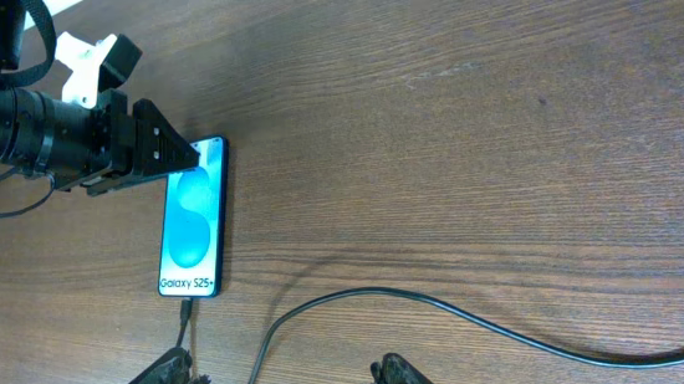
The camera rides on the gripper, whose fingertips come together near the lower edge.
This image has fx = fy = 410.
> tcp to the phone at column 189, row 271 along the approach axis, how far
261 mm
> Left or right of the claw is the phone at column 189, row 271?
left
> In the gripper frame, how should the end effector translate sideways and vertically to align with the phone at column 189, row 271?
left: 95 mm, down: 133 mm
